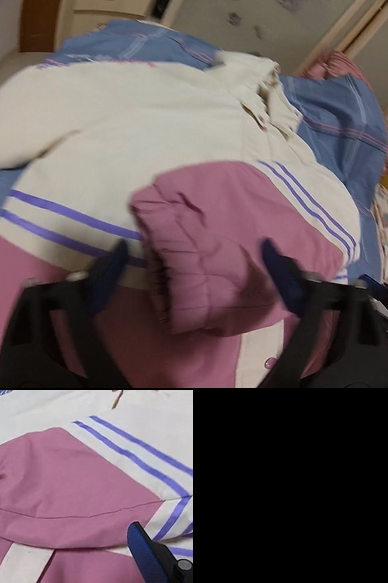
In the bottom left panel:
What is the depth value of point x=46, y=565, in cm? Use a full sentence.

From where the picture was taken, point x=46, y=565 is about 19.5 centimetres away.

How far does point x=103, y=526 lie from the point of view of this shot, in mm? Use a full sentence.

Measured from the camera, point x=103, y=526 is 183 millimetres away.

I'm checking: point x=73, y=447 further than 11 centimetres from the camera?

yes

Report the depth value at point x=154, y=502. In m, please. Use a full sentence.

The range from the camera to point x=154, y=502 is 0.183 metres.

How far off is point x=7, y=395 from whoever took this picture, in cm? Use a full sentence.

Relative to the camera, point x=7, y=395 sits at a depth of 40.9 centimetres.

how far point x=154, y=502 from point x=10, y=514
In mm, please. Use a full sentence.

The straight-line distance between point x=154, y=502 and point x=10, y=514 is 156 millimetres.

